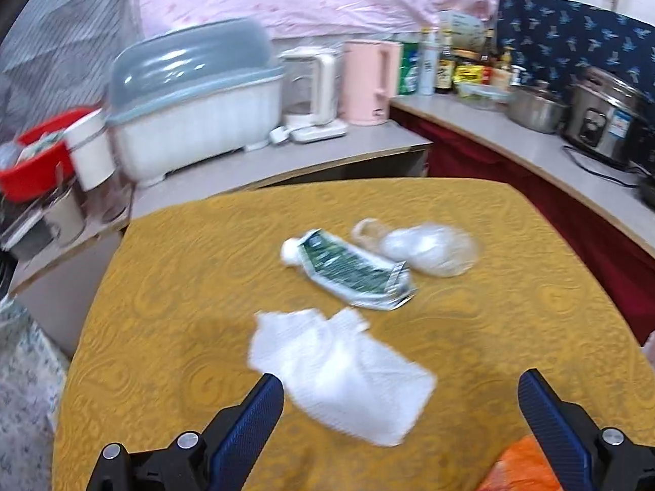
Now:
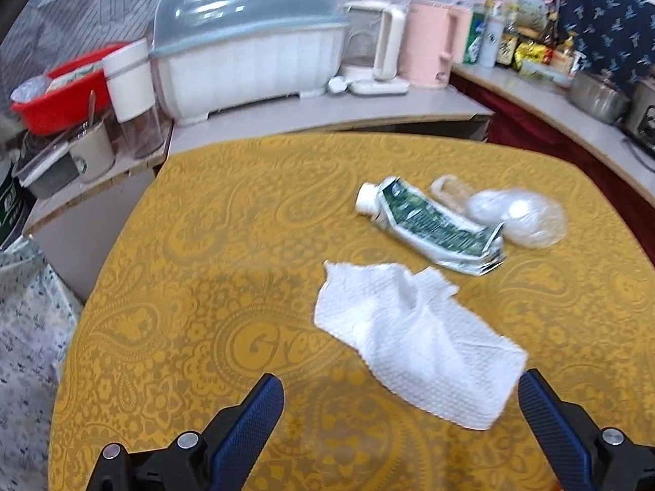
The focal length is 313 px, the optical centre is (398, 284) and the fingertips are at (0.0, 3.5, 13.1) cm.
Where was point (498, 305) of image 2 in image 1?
[410, 334]
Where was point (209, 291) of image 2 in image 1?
[169, 343]
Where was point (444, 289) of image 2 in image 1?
[355, 327]
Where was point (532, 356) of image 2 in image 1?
[442, 378]
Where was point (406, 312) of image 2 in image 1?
[322, 350]
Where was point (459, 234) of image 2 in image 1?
[373, 274]
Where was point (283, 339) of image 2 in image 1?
[228, 379]
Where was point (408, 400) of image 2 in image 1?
[326, 424]
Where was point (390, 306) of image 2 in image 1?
[309, 346]
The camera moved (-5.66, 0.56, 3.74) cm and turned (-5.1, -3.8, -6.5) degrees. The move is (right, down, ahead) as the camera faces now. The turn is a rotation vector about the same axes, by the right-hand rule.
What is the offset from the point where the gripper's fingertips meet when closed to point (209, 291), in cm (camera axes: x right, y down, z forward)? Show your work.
Match in image 1: (169, 343)
Lens distortion: too large to triangulate
Depth by eye ≈ 22.4 cm
Right of the camera ≈ -15.6 cm
Down from the camera ≈ 0.5 cm
From the fingertips = (right, down, depth) - fingertips = (-15.6, 0.5, 22.4) - (0.0, 3.5, 13.1) = (-15.6, -3.0, 9.3) cm
Is that point where the fingertips would close? no
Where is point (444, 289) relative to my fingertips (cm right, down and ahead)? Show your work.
Match in image 1: (355, 327)
Lens distortion: small
With the camera's turn undone = (355, 327) rotated by (5.1, 3.8, 6.5) degrees = (373, 295)
Shift in x = 373 - 444 = -71 px
Pixels from centre = 373 - 398 = -25 px
Depth = (focal length * move right - pixels from centre * move ahead) / shift = (313 * (-5.66) - (-25) * 3.74) / (-71) = (-1771.58 - (-93.5)) / (-71) = -1678.08 / (-71) = 23.6 cm
Right of the camera = (x - centre x) * depth / focal length = (444 - 398) * 23.6 / 313 = 3.5 cm
Down from the camera = (y - centre y) * depth / focal length = (289 - 284) * 23.6 / 313 = 0.4 cm
From the fingertips = (right, down, depth) - fingertips = (3.5, 0.4, 23.6) - (0.0, 3.5, 13.1) = (3.5, -3.1, 10.5) cm
Is that point where the fingertips would close? no
